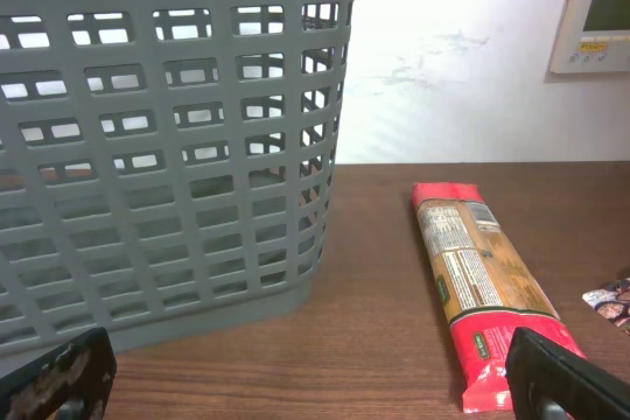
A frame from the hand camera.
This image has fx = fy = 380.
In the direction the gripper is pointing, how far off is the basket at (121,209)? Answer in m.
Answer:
0.127 m
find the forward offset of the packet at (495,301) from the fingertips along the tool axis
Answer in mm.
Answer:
173 mm
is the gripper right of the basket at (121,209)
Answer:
yes
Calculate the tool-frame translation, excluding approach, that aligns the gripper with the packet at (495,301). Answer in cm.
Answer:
right by 14.4 cm / down by 12.1 cm
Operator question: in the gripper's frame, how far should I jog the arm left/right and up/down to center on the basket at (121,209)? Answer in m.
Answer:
left by 0.113 m / down by 0.020 m
